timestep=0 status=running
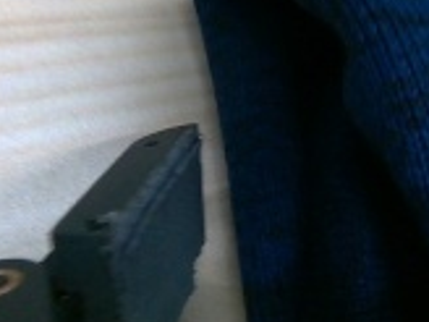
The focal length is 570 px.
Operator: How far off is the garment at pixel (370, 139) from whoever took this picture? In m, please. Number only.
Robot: 0.082
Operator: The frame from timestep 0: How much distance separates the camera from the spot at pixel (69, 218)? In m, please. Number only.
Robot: 0.071
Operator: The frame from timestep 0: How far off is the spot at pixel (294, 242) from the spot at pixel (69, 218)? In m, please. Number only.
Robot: 0.046
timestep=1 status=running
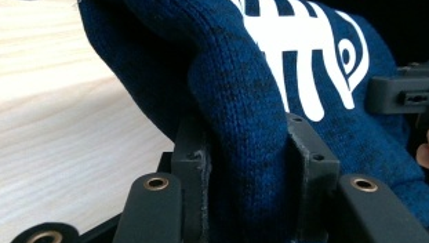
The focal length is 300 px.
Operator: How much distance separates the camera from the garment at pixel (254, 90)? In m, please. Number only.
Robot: 0.081
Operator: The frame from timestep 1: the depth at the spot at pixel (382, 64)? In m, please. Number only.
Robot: 0.209
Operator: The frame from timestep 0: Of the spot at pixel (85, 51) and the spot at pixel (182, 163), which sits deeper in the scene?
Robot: spot at pixel (85, 51)
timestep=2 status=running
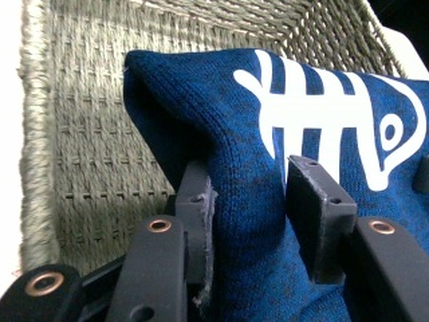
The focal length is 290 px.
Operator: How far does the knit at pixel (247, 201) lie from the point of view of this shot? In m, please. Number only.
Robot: 0.085
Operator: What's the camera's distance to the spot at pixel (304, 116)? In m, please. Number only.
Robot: 0.131
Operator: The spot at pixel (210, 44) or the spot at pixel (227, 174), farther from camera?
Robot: spot at pixel (210, 44)
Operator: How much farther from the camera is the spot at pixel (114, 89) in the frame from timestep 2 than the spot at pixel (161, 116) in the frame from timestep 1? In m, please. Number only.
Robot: 0.130
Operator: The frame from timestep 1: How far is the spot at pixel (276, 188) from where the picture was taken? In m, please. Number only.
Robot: 0.082
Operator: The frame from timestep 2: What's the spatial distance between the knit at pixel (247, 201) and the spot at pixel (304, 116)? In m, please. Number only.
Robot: 0.064
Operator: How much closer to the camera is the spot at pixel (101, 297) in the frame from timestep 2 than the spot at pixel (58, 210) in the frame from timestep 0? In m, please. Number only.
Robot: 0.045
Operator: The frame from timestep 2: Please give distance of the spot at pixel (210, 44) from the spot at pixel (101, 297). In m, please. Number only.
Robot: 0.293
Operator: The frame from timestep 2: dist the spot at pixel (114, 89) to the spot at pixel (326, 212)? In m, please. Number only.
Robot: 0.212
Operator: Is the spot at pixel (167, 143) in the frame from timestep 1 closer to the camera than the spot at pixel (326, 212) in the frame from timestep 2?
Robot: Nope.
